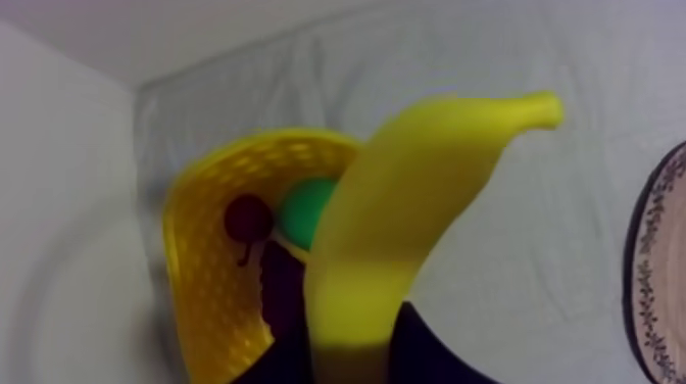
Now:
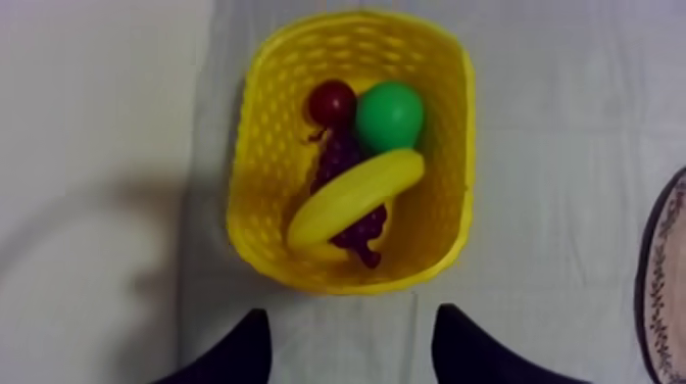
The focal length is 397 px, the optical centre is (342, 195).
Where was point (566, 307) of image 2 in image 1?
[549, 349]
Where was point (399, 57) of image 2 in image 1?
[311, 156]
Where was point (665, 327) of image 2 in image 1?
[661, 338]
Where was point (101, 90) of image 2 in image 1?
[48, 266]
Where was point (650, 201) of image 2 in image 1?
[626, 216]
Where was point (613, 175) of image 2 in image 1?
[579, 201]
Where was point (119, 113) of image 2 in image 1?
[73, 277]
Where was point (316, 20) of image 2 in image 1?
[213, 151]
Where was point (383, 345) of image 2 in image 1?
out of view
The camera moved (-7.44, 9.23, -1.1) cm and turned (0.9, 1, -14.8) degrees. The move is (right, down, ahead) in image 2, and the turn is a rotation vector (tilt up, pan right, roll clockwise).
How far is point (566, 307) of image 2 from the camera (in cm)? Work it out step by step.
Same point in image 1: (549, 349)
Lens distortion: too large to triangulate
Depth by eye ~ 34.9 cm
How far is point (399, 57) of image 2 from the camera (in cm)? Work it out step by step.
Same point in image 1: (311, 156)
Lens distortion: too large to triangulate
Depth by eye ~ 34.1 cm
